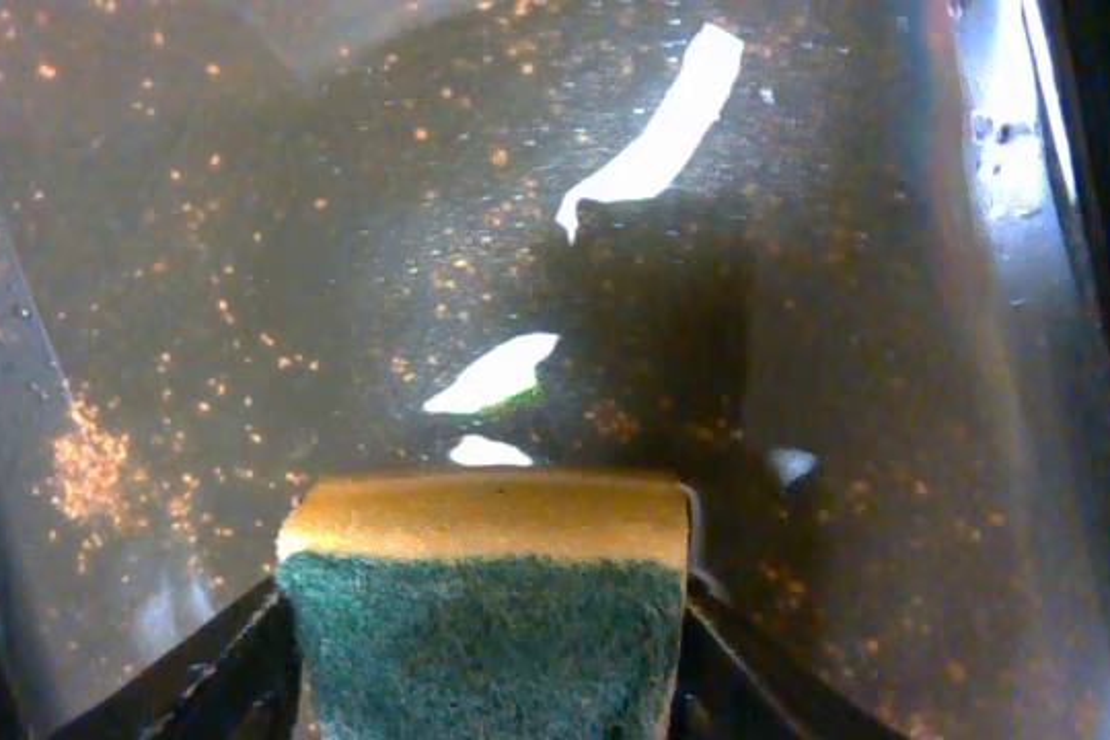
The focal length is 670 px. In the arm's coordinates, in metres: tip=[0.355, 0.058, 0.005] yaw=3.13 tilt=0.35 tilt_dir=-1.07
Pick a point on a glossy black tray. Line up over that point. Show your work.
Glossy black tray: at (237, 268)
Going straight down, the gripper lands at: (475, 612)
Error right in the image ~ -0.042 m
Error up in the image ~ 0.049 m
Image right, in the arm's axes = (cos(yaw), sin(yaw)) = (cos(3.13), sin(3.13)) = (-1.000, 0.012)
Image up, in the arm's axes = (-sin(yaw), cos(yaw)) = (-0.012, -1.000)
Move = error right * image right + error up * image up = -0.042 * (-1.000, 0.012) + 0.049 * (-0.012, -1.000) = (0.041, -0.050) m
Target = tip + move = (0.355, 0.058) + (0.041, -0.050) = (0.396, 0.008) m
Distance to move = sqrt(0.041**2 + (-0.050)**2) = 0.065 m
Already lined up (within 0.02 m)? 0.065 >= 0.02, so no
